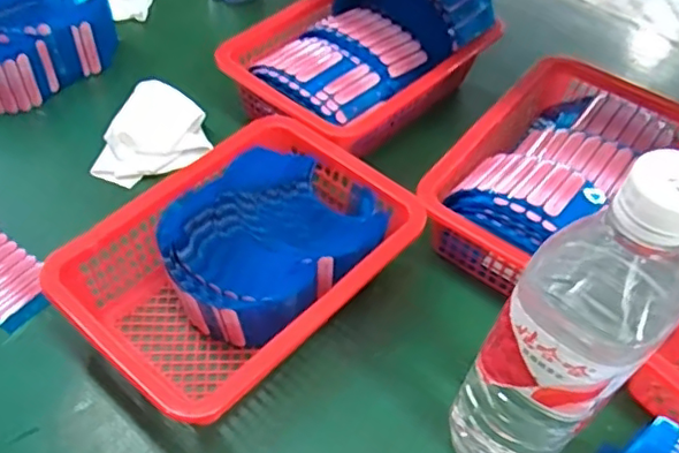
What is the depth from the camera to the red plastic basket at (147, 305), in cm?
44.1
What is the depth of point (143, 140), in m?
0.531
